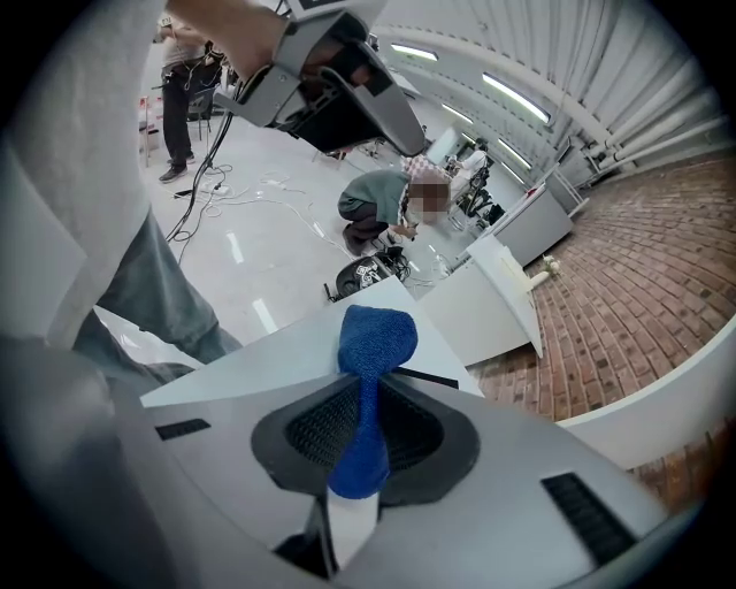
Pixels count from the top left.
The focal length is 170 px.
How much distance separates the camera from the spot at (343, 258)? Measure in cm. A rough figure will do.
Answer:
134 cm
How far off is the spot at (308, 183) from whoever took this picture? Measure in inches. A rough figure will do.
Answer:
67 in
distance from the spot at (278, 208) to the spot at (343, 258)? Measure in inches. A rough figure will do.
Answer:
28 in
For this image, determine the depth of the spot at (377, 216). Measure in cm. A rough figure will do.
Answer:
119 cm
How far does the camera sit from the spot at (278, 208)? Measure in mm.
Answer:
1306 mm
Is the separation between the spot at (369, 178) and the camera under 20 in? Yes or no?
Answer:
no
